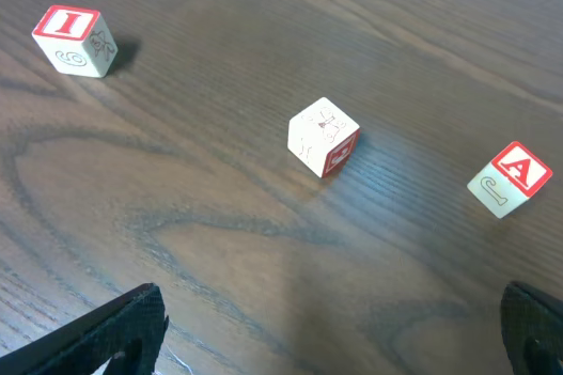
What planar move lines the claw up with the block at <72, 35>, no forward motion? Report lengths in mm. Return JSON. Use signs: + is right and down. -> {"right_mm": -155, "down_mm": -66}
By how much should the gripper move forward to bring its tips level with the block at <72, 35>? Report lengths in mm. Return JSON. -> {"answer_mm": 153}
